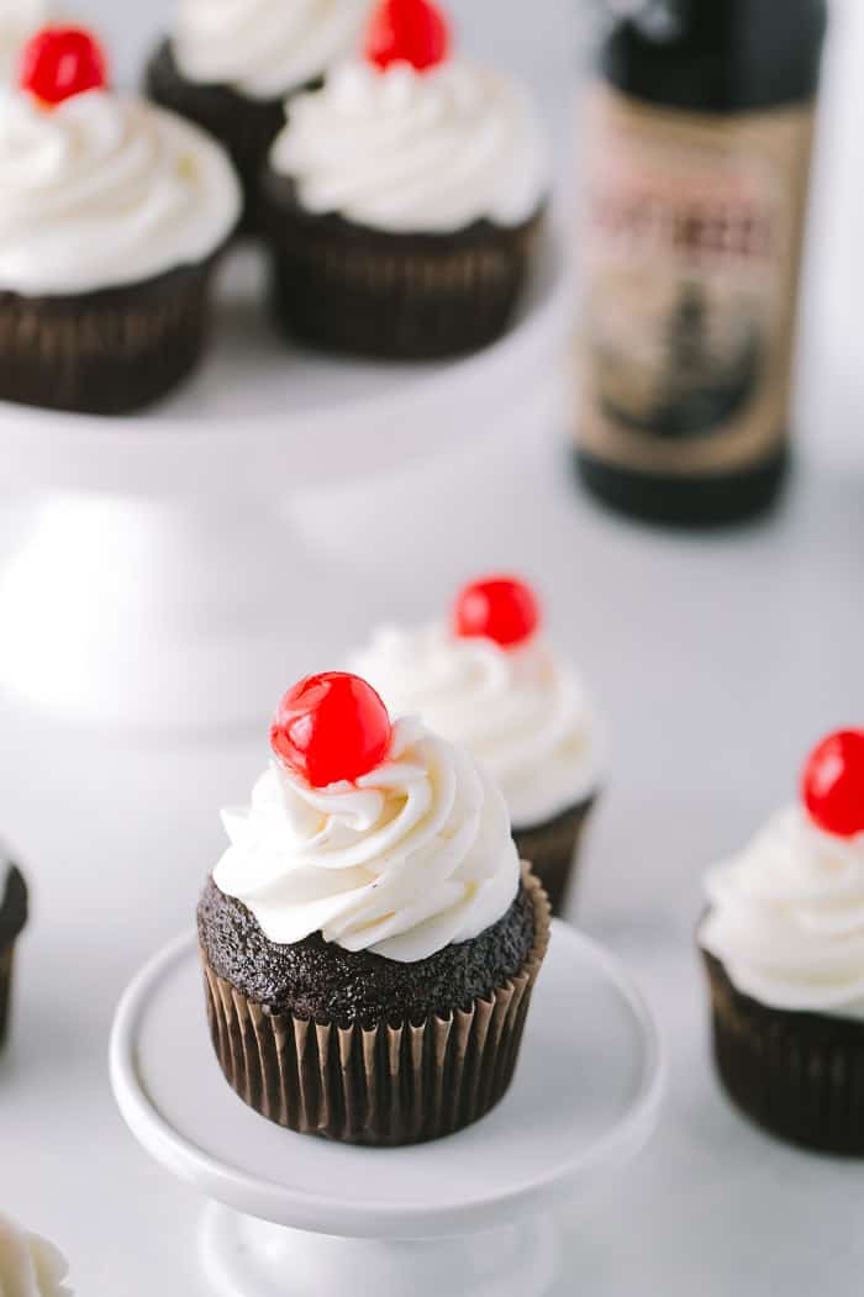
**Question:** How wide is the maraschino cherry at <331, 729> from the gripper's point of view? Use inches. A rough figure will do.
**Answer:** 1 in

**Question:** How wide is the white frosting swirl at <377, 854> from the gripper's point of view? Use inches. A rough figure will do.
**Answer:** 2 in

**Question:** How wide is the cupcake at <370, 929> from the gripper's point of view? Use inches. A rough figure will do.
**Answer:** 3 in

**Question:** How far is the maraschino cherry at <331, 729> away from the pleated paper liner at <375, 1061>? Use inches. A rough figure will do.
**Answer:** 3 in

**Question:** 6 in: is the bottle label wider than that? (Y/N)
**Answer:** N

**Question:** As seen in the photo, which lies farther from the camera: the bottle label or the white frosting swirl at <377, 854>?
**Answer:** the bottle label

